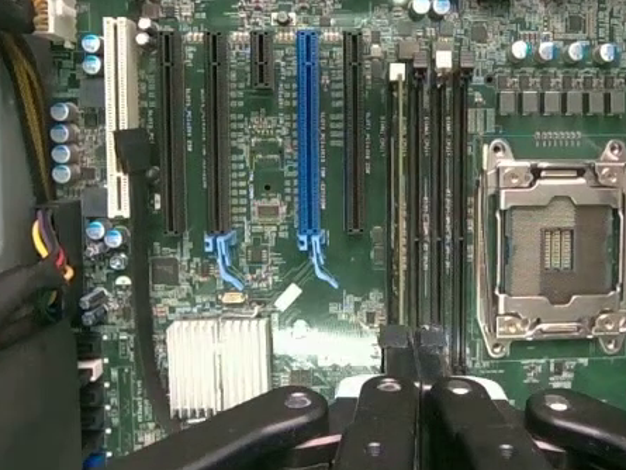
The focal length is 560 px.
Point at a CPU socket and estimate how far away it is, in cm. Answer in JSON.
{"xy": [557, 221], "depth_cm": 25.9}
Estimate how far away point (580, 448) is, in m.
0.093
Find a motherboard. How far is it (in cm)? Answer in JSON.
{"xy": [404, 130], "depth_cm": 25.5}
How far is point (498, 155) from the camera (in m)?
0.259
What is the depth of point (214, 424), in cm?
9.1
